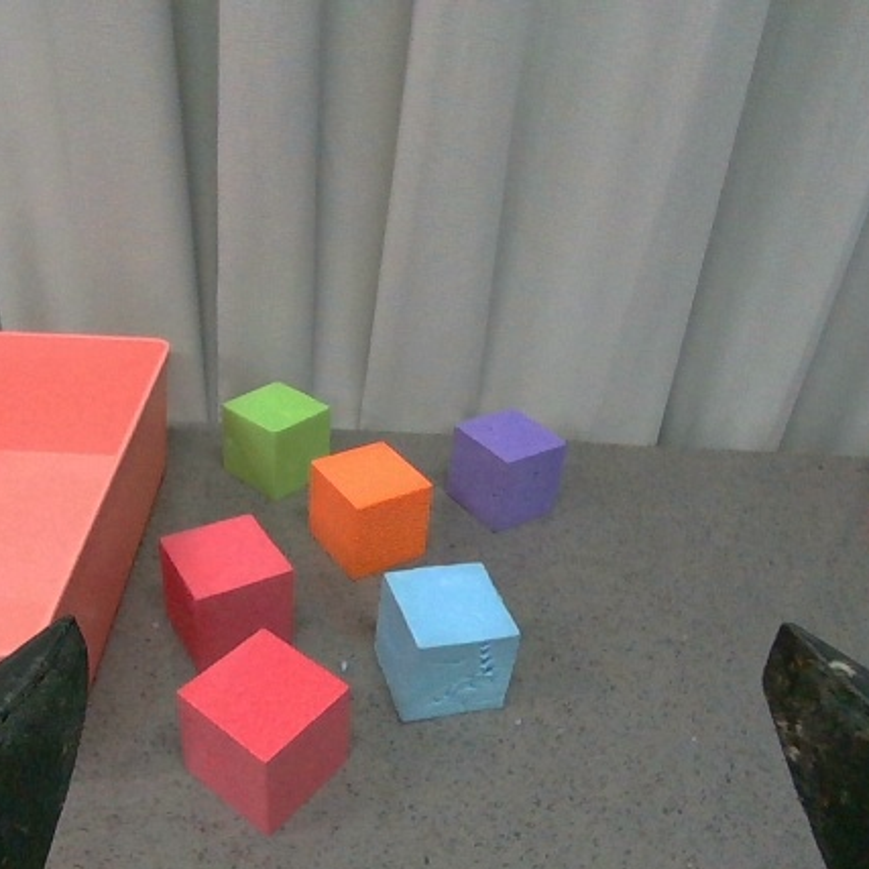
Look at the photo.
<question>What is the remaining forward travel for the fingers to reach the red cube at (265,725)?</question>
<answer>19.1cm</answer>
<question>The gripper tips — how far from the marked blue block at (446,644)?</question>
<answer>32.7cm</answer>
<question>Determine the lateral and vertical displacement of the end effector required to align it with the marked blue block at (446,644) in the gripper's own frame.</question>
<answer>right by 4.3cm / down by 20.8cm</answer>
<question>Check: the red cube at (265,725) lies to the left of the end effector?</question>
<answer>yes</answer>
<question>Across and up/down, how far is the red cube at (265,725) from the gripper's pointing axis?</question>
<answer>left by 4.6cm / down by 20.7cm</answer>
